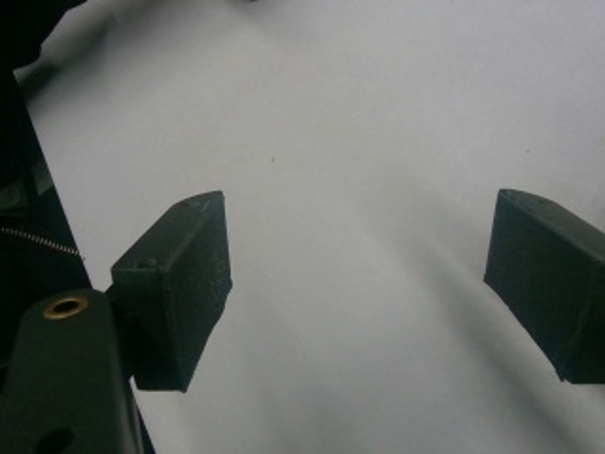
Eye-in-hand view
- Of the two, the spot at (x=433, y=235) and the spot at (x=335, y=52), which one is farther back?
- The spot at (x=335, y=52)
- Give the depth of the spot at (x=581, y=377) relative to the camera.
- 2.9 inches
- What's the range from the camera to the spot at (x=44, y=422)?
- 2.0 inches
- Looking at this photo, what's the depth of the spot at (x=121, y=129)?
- 10.4 inches
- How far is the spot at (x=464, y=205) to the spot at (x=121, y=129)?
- 8.4 inches
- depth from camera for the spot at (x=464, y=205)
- 5.9 inches
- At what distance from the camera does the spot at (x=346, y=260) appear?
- 6.4 inches
